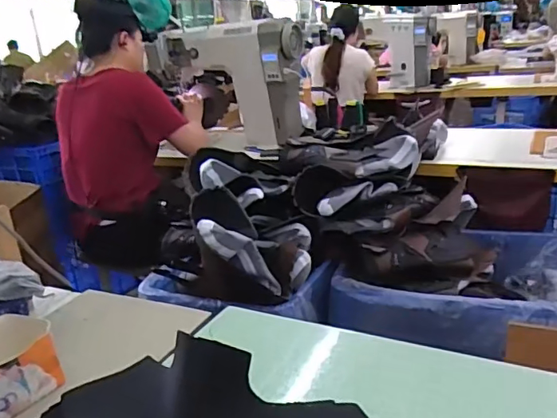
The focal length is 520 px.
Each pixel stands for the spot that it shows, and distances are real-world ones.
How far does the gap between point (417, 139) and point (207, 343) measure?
3.375 feet

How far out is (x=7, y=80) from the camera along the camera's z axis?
2.138m

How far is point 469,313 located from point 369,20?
2.103m

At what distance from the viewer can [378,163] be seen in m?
1.233

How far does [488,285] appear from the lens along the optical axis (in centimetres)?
119.9

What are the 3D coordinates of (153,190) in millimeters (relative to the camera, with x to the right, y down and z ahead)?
(-390, -59, 1625)

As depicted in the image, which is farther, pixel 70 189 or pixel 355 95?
pixel 355 95

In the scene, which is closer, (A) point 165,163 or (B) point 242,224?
(B) point 242,224

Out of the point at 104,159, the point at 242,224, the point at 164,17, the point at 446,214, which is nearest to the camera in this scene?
the point at 242,224

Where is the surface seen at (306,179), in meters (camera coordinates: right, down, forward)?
(0.062, -0.065, 1.163)

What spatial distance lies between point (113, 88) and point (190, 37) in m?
0.361

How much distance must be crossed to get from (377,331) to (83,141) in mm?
982

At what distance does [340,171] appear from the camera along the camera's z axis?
3.826 ft

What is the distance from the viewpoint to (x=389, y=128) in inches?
53.39

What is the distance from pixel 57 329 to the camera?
818mm

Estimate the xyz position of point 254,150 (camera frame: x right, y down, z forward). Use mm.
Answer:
(-80, -200, 1774)

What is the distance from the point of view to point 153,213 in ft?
5.489

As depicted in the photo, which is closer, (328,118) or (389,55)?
(328,118)

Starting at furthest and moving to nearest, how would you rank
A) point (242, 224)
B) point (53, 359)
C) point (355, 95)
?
1. point (355, 95)
2. point (242, 224)
3. point (53, 359)

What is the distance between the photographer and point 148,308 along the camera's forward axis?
75.2cm

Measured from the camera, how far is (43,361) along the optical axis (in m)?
0.611

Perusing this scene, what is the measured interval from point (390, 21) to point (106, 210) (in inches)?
74.45

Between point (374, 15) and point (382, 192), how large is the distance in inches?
71.75
